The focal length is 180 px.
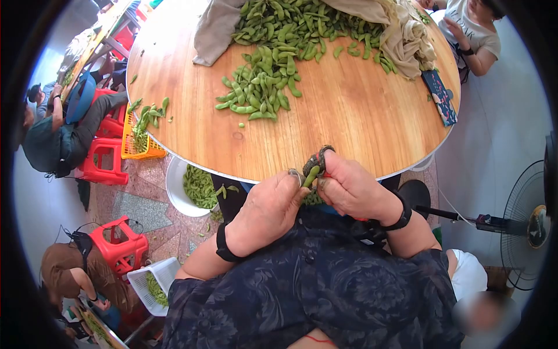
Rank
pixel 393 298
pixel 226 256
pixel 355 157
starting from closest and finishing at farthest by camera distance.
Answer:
pixel 393 298, pixel 226 256, pixel 355 157

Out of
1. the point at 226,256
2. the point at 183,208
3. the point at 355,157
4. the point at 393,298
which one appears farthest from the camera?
the point at 183,208

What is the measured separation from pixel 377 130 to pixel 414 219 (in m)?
0.175

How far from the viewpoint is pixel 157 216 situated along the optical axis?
104.5cm

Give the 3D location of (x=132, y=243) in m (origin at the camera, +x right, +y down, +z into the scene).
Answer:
(-1.127, 0.495, 0.874)

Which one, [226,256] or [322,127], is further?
[322,127]

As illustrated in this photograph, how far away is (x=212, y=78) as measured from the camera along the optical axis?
0.972ft

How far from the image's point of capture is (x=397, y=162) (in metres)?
0.294

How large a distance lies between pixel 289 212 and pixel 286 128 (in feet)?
0.472

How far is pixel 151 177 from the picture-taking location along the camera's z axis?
1.053m

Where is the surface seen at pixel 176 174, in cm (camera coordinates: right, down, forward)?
(-52.6, -1.1, 73.7)

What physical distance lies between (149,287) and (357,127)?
156.2 cm

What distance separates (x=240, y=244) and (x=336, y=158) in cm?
16.9

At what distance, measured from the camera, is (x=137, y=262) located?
2.880 feet

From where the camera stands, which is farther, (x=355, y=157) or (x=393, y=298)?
(x=355, y=157)

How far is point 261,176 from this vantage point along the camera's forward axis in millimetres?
292

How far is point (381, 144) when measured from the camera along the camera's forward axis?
0.295 meters

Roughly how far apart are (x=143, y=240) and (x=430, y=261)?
161.4 centimetres

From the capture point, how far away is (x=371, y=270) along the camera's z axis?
0.643 feet

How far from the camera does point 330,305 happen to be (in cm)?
16.4

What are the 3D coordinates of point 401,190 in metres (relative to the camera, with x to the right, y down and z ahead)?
(0.783, 0.094, 1.025)

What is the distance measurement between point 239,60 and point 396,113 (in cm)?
33.8

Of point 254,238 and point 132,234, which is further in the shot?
point 132,234
